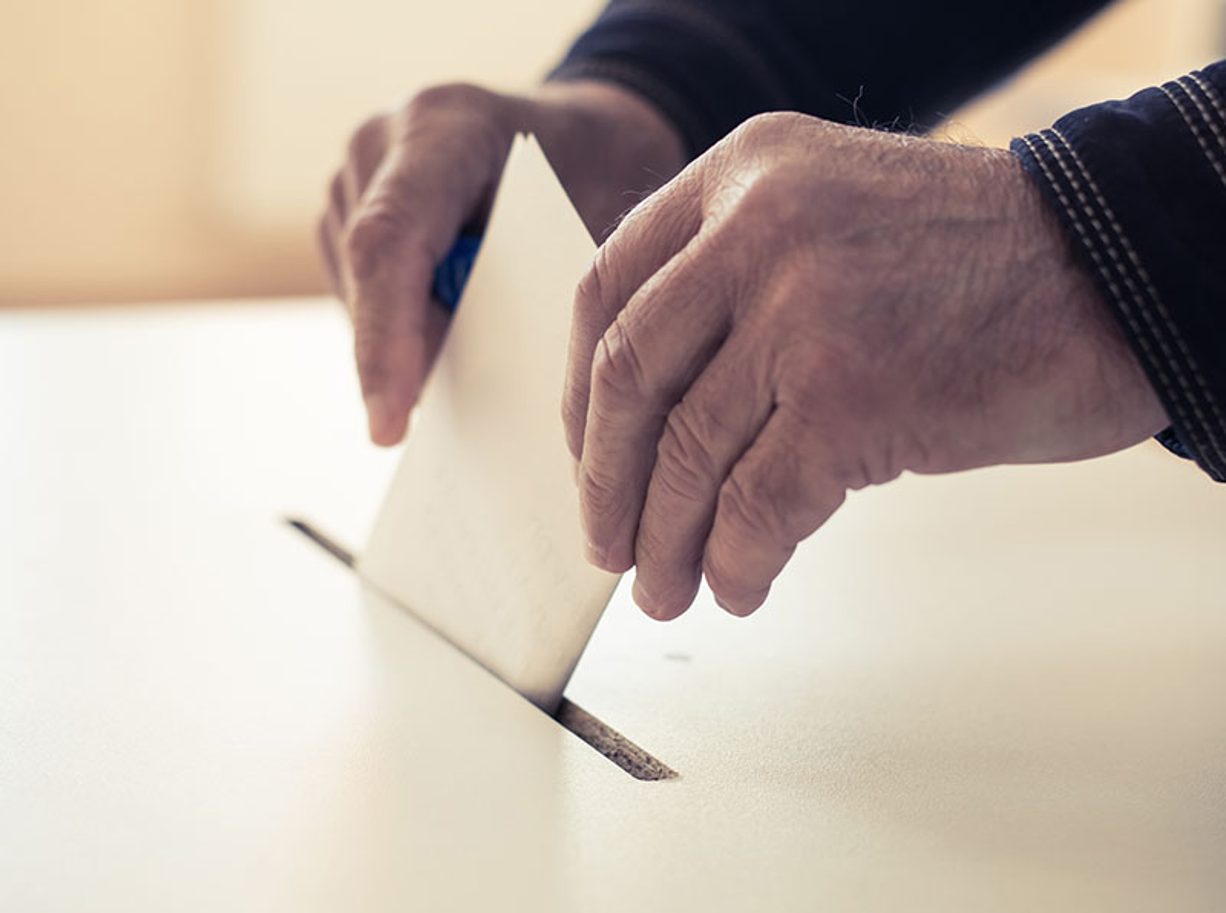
Give the depth of the ballot paper located at (500, 458) relative to the camera. Roughly is fine. Reply in plain English. -> 542 mm or so.
